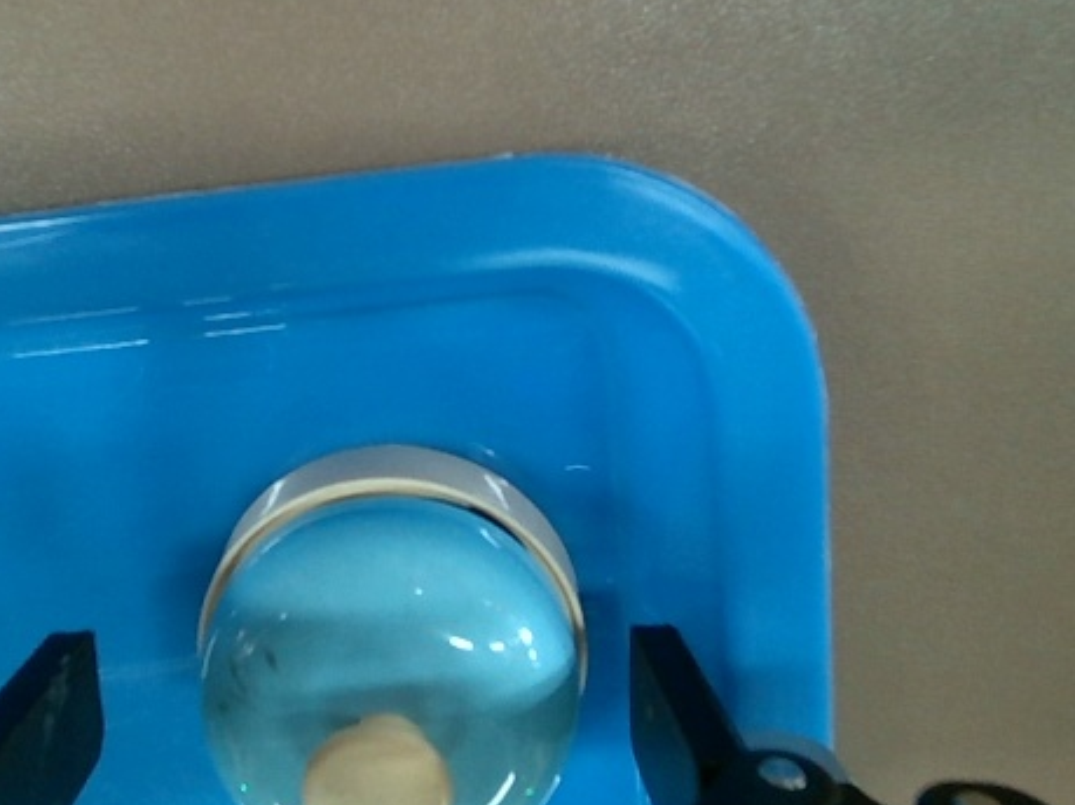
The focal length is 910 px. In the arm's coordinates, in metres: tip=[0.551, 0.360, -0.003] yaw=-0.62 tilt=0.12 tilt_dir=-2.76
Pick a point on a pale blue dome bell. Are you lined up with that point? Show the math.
Pale blue dome bell: pixel (392, 654)
Spot straight below the gripper: (365, 644)
Gap right in the picture ≈ 0.009 m
Gap up in the picture ≈ 0.022 m
Picture right, in the arm's axes = (cos(yaw), sin(yaw)) = (cos(-0.62), sin(-0.62)) = (0.814, -0.581)
Picture up, in the arm's axes = (-sin(yaw), cos(yaw)) = (0.581, 0.814)
Move = gap right × picture right + gap up × picture up = 0.009 × (0.814, -0.581) + 0.022 × (0.581, 0.814) = (0.020, 0.013) m
Target = tip + move = (0.551, 0.360) + (0.020, 0.013) = (0.571, 0.373) m
Distance to move = √(0.020² + 0.013²) = 0.024 m
Lined up (within 0.02 m)? 0.024 ≥ 0.02, so no
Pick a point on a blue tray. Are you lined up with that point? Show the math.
Blue tray: pixel (724, 289)
Spot straight below the gripper: (365, 644)
Gap right in the picture ≈ 0.051 m
Gap up in the picture ≈ 0.071 m
Picture right, in the arm's axes = (cos(yaw), sin(yaw)) = (cos(-0.62), sin(-0.62)) = (0.814, -0.581)
Picture up, in the arm's axes = (-sin(yaw), cos(yaw)) = (0.581, 0.814)
Move = gap right × picture right + gap up × picture up = 0.051 × (0.814, -0.581) + 0.071 × (0.581, 0.814) = (0.083, 0.028) m
Target = tip + move = (0.551, 0.360) + (0.083, 0.028) = (0.634, 0.388) m
Distance to move = √(0.083² + 0.028²) = 0.088 m
Lined up (within 0.02 m)? 0.088 ≥ 0.02, so no
